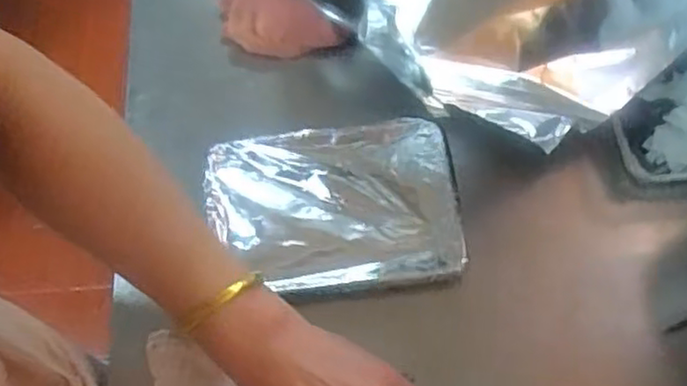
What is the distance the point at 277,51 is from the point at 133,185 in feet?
1.30

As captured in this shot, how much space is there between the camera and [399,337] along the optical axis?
2.052 feet

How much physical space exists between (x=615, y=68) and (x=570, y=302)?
0.740 feet

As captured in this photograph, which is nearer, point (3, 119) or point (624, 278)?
point (3, 119)

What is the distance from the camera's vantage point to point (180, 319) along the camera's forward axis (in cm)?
42.5

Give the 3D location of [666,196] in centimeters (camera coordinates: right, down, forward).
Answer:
(31.6, 0.4, 67.6)

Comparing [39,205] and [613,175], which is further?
[613,175]

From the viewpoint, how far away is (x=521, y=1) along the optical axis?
66.0 centimetres

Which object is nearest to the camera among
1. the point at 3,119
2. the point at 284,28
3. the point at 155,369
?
the point at 3,119

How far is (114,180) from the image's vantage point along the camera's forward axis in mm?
401

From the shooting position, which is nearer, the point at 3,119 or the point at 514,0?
the point at 3,119

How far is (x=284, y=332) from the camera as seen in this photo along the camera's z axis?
44.1cm

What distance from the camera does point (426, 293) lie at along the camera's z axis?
637 mm

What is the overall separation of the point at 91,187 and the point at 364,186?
1.091ft

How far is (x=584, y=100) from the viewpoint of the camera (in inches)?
25.56

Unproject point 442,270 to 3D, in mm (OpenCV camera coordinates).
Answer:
(92, 72, 638)

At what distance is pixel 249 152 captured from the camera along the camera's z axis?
2.291 ft

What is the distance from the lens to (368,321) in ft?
2.08

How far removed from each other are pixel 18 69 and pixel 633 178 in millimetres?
539

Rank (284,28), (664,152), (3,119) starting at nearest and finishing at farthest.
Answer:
(3,119)
(664,152)
(284,28)

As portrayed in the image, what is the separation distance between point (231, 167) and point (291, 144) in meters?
0.06

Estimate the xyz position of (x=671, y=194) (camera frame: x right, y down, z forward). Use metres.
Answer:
(0.322, 0.001, 0.677)

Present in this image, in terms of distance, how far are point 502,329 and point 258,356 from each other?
265 mm
